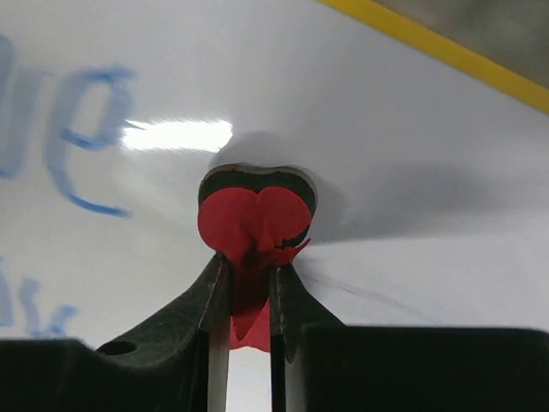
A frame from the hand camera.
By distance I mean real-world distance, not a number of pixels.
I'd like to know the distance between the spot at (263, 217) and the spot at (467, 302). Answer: I'd say 9.2 centimetres.
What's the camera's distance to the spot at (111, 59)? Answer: 13.2 centimetres or so.
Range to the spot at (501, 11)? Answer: It's about 11.8 centimetres away.
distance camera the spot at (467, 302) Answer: It's 17.0 centimetres away.
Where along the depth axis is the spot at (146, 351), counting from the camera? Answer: Close to 6.9 centimetres.
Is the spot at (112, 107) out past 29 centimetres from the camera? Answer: No.
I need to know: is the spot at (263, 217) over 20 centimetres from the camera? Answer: No.
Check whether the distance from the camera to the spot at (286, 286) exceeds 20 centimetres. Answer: No.
